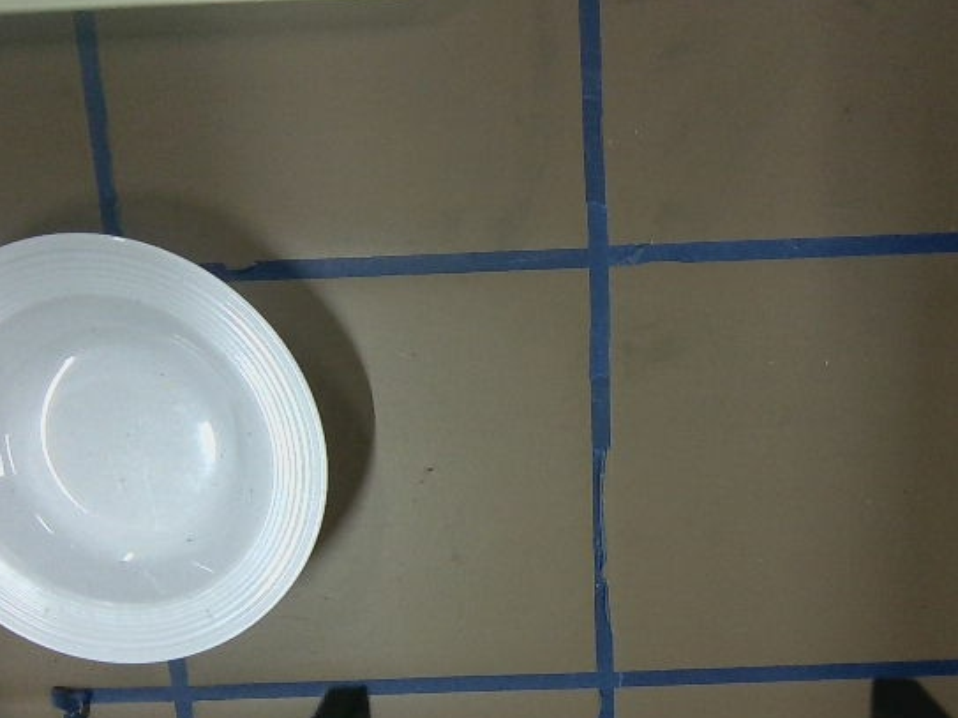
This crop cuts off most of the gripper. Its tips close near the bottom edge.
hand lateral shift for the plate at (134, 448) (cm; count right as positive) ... -23.6
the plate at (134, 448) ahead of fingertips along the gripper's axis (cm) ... 27.6
